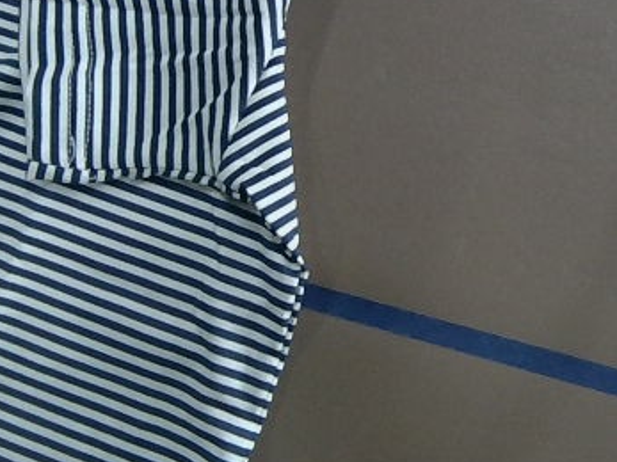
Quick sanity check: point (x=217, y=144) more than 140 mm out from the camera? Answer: Yes.
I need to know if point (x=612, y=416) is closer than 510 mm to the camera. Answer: Yes.
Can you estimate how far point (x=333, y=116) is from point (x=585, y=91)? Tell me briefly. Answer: The 3D distance between point (x=585, y=91) and point (x=333, y=116) comes to 98 mm.
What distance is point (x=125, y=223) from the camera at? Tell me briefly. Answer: Point (x=125, y=223) is at a depth of 319 mm.
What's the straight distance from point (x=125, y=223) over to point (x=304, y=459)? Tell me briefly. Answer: Point (x=125, y=223) and point (x=304, y=459) are 111 mm apart.
